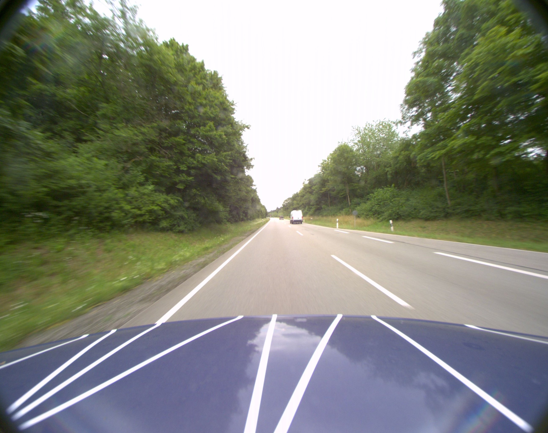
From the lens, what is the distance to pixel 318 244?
10.8 meters

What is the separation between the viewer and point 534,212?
430 inches

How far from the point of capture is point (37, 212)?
6843 millimetres

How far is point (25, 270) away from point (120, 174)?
5.26 meters

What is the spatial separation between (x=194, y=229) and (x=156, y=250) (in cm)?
624

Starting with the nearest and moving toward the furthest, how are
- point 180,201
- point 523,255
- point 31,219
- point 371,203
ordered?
point 31,219, point 523,255, point 180,201, point 371,203

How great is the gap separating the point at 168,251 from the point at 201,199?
15.8 m

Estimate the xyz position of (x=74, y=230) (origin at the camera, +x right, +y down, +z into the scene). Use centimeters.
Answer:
(-752, 46, 722)

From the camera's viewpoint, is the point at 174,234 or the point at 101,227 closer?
the point at 101,227

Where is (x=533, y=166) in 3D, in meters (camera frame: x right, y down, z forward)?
(18.29, -3.70, 13.62)

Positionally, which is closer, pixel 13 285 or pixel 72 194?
pixel 13 285

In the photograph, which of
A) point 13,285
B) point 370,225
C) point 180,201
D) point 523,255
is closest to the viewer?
point 13,285

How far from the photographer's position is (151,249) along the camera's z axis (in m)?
9.31

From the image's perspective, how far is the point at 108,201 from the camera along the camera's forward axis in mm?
8210

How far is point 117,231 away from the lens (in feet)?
30.3

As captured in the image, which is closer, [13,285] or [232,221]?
[13,285]

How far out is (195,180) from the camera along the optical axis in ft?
50.3

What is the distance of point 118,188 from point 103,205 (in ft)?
6.55

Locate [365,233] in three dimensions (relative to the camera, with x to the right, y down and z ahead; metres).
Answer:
(7.59, 1.21, 16.13)

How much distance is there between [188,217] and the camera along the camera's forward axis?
1486cm

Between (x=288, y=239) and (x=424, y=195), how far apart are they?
1705 centimetres

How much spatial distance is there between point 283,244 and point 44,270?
8.95 metres

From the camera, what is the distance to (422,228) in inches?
646
